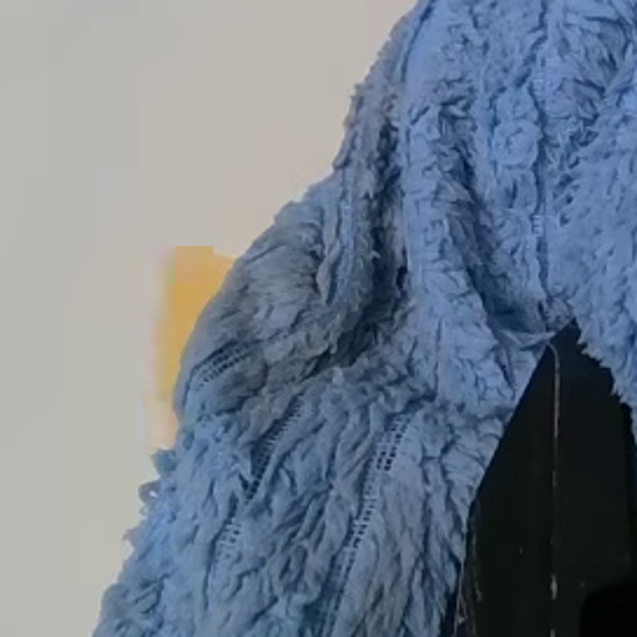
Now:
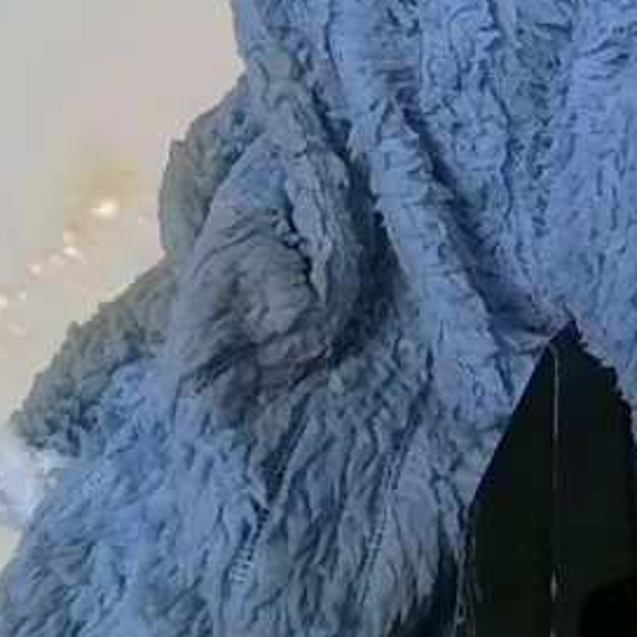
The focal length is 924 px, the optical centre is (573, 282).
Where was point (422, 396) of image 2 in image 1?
moved
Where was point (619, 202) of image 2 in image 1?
moved
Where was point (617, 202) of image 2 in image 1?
moved
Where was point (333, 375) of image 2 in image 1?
moved
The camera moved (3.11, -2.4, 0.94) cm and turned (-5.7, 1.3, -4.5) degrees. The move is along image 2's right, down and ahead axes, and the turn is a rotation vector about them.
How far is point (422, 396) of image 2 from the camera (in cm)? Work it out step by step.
Match in image 1: it moved, so can't triangulate
Estimated depth ≈ 11.2 cm
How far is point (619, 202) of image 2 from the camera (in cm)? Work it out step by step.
Match in image 1: it moved, so can't triangulate
Estimated depth ≈ 10.8 cm
